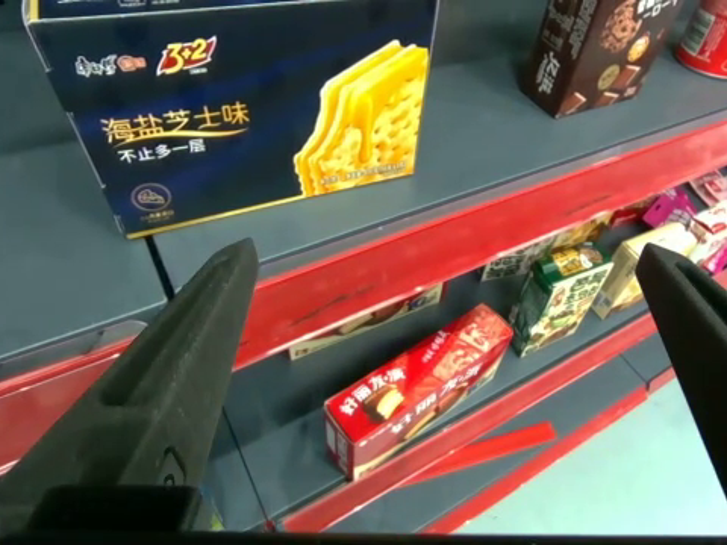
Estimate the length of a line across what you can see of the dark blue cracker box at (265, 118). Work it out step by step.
Physical span ≈ 15.7 cm
Opposite edges: (70, 118), (420, 118)
Apparent span = 420 - 70 = 350 px
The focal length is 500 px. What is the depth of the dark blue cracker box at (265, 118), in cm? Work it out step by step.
Distance from the camera = focal length × physical span / apparent span = 500 × 15.7 / 350 = 22.4 cm
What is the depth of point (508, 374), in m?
0.676
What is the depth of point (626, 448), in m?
1.202
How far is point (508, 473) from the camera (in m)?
0.870
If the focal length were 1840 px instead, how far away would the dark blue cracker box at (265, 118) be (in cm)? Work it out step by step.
Distance from the camera = focal length × physical span / apparent span = 1840 × 15.7 / 350 = 82.5 cm
